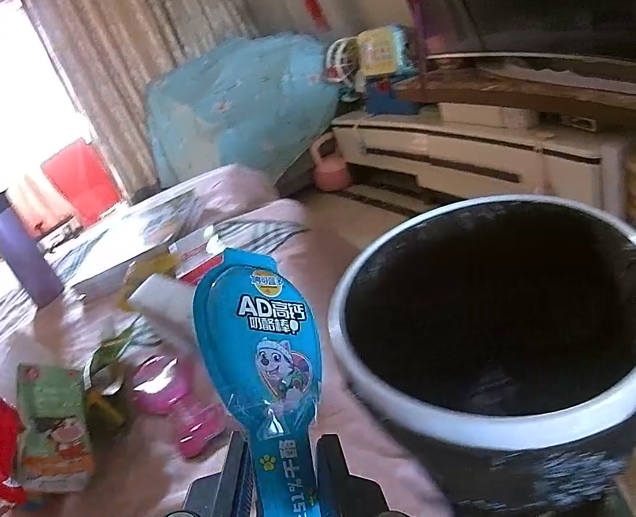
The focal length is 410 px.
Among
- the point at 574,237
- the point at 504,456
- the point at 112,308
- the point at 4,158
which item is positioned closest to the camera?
the point at 504,456

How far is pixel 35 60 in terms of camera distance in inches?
95.73

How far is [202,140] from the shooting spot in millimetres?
1739

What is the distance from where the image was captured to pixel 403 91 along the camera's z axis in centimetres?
123.0

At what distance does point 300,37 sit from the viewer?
5.924 ft

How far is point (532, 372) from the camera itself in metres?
0.300

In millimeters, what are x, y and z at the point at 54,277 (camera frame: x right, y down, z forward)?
(-408, 12, 545)

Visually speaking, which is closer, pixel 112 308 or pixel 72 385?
pixel 72 385

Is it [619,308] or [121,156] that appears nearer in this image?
[619,308]

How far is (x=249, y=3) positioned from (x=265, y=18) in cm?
18.8

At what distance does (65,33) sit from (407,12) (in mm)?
1872

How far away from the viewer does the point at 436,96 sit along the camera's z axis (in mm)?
1144

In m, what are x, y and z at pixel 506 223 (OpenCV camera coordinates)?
(0.142, -0.032, 0.287)

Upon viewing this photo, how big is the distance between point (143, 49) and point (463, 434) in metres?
2.642

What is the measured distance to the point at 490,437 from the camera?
0.469 ft

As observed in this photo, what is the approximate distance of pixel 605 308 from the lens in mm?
230

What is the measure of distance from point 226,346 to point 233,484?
3.5 centimetres

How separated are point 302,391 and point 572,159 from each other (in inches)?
39.35

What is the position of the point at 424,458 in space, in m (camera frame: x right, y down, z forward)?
(0.050, 0.087, 0.164)

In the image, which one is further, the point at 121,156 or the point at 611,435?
the point at 121,156

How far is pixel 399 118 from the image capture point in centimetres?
139.2

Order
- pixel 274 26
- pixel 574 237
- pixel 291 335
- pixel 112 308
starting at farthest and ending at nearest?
pixel 274 26
pixel 112 308
pixel 574 237
pixel 291 335

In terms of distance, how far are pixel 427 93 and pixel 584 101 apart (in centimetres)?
52.4
